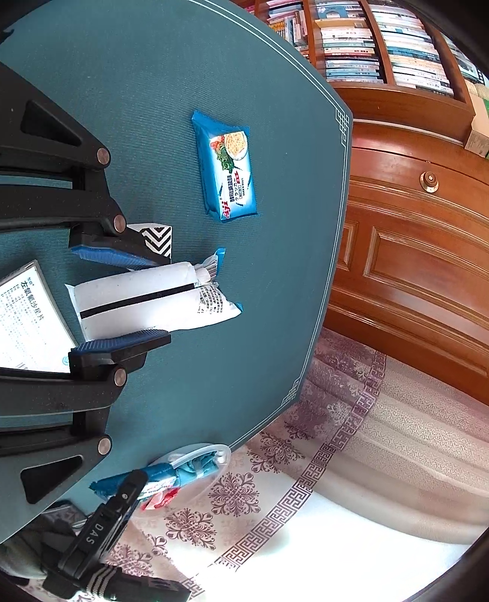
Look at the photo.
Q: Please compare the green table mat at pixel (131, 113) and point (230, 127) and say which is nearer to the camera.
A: the green table mat at pixel (131, 113)
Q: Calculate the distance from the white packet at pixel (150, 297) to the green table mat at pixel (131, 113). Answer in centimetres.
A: roughly 14.0 cm
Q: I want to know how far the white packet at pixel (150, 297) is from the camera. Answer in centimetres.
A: roughly 11.1 cm
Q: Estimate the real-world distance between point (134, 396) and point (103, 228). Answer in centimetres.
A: roughly 19.7 cm
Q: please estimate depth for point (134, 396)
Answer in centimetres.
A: roughly 21.5 cm
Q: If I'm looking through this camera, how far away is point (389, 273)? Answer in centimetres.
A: roughly 66.0 cm
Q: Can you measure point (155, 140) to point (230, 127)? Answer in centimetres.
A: roughly 7.3 cm
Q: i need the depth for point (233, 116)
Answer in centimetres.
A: roughly 17.4 cm
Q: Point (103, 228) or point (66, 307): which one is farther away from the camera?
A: point (66, 307)
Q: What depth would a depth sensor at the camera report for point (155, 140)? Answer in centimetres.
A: roughly 14.1 cm
